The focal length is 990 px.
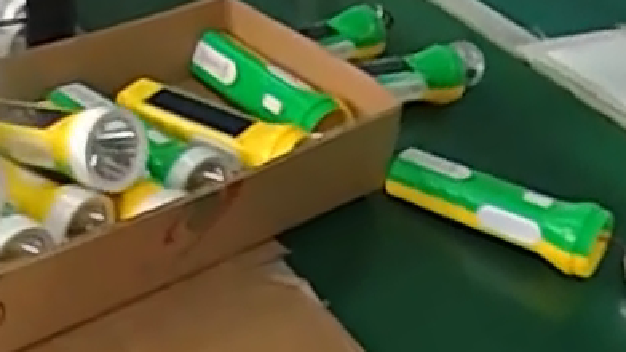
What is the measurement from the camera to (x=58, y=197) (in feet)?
2.008

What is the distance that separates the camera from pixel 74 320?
1.937 feet

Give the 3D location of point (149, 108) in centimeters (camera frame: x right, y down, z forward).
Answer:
(-12.7, -5.3, 76.3)

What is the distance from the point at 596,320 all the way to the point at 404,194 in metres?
0.168

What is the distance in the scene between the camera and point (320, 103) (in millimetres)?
762

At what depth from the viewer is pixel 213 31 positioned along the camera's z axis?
842 millimetres

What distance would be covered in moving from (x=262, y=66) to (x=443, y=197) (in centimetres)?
18.4

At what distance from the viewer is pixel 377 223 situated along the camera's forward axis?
30.13 inches

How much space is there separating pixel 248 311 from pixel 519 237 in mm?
225

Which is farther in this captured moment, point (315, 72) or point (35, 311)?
point (315, 72)

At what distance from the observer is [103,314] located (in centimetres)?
60.7

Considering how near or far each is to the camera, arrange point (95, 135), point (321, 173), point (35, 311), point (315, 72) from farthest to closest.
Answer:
point (315, 72)
point (321, 173)
point (95, 135)
point (35, 311)

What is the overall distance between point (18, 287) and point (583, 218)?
15.59 inches

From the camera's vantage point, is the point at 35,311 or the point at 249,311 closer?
the point at 35,311

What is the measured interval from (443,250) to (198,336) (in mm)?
243

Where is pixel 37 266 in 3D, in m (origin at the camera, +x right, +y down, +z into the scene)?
(-0.152, 0.050, 0.536)

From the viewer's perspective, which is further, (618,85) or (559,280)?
(618,85)

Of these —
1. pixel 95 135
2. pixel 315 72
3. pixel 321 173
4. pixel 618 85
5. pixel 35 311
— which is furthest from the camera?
pixel 618 85

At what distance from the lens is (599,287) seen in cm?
73.9

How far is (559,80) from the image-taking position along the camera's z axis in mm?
1011

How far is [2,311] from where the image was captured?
0.535 metres

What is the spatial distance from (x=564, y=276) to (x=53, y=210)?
0.375 metres

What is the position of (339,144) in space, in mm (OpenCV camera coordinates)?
(18, -22, 700)
